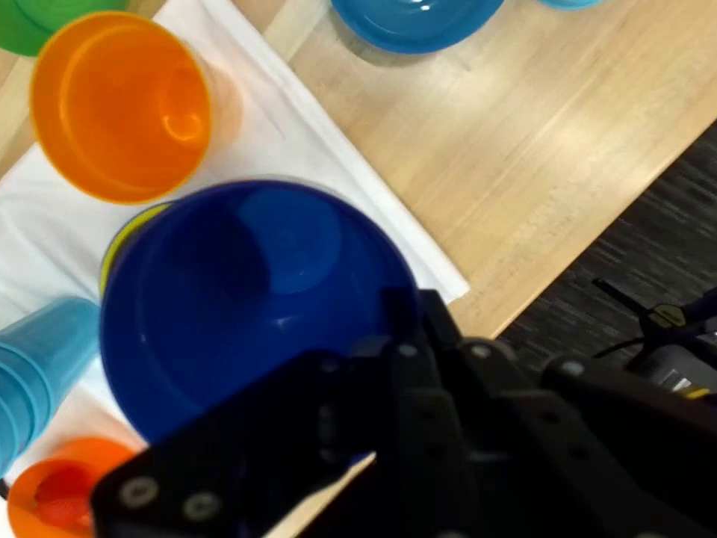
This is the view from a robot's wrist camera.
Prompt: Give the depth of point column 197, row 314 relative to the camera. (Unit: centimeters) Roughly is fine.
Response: 20 centimeters

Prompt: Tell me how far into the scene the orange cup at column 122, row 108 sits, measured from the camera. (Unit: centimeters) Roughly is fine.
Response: 36 centimeters

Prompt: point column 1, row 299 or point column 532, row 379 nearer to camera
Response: Point column 532, row 379

